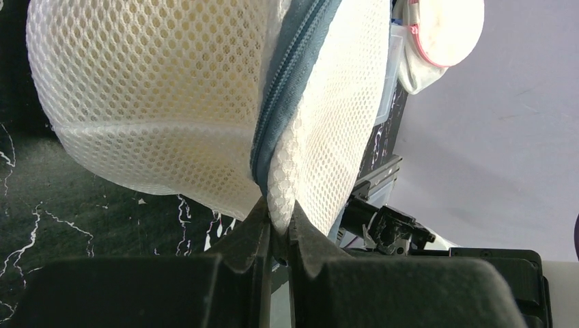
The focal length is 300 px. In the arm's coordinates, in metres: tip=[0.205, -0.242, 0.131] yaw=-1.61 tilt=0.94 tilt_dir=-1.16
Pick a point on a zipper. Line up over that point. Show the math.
Zipper: at (310, 22)
Going straight down, the gripper lands at: (154, 140)
Offset right in the picture ≈ -0.006 m (measured parallel to the ground, though from here the point appears right of the landing spot)
Offset up in the picture ≈ 0.083 m
Picture right, in the arm's axes = (cos(yaw), sin(yaw)) = (cos(-1.61), sin(-1.61)) = (-0.039, -0.999)
Picture up, in the arm's axes = (-sin(yaw), cos(yaw)) = (0.999, -0.039)
Move = offset right · picture right + offset up · picture up = -0.006 · (-0.039, -0.999) + 0.083 · (0.999, -0.039) = (0.083, 0.003) m
Target = tip + move = (0.205, -0.242) + (0.083, 0.003) = (0.288, -0.239) m
Length of the move = √(0.083² + 0.003²) = 0.083 m
Already lined up (within 0.02 m)? 0.083 ≥ 0.02, so no
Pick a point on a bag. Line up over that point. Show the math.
Bag: at (443, 22)
Going straight down, the gripper lands at: (154, 140)
Offset right in the picture ≈ 0.394 m
Offset up in the picture ≈ 0.064 m
Picture right, in the arm's axes = (cos(yaw), sin(yaw)) = (cos(-1.61), sin(-1.61)) = (-0.039, -0.999)
Picture up, in the arm's axes = (-sin(yaw), cos(yaw)) = (0.999, -0.039)
Move = offset right · picture right + offset up · picture up = 0.394 · (-0.039, -0.999) + 0.064 · (0.999, -0.039) = (0.049, -0.396) m
Target = tip + move = (0.205, -0.242) + (0.049, -0.396) = (0.254, -0.638) m
Length of the move = √(0.049² + (-0.396)²) = 0.399 m
Already lined up (within 0.02 m)? 0.399 ≥ 0.02, so no
